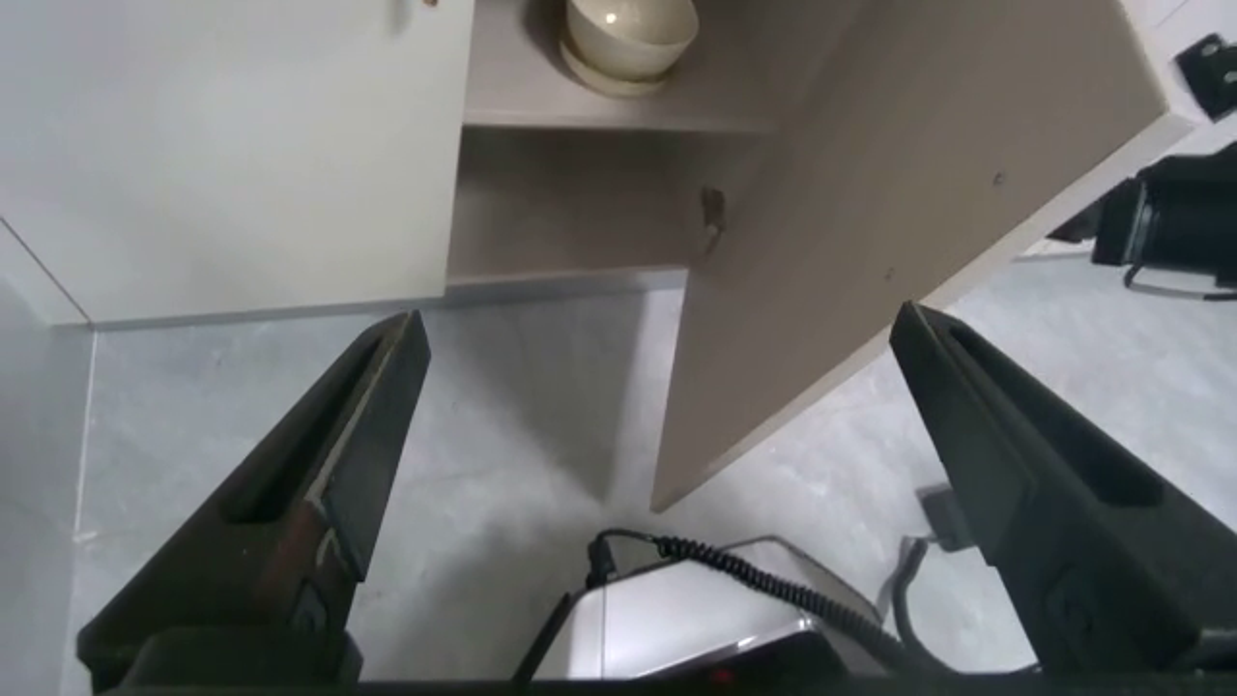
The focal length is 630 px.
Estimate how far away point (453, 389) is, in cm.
93.0
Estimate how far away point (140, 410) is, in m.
0.793
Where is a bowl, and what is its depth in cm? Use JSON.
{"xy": [646, 47], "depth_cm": 64.0}
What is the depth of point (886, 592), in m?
0.978
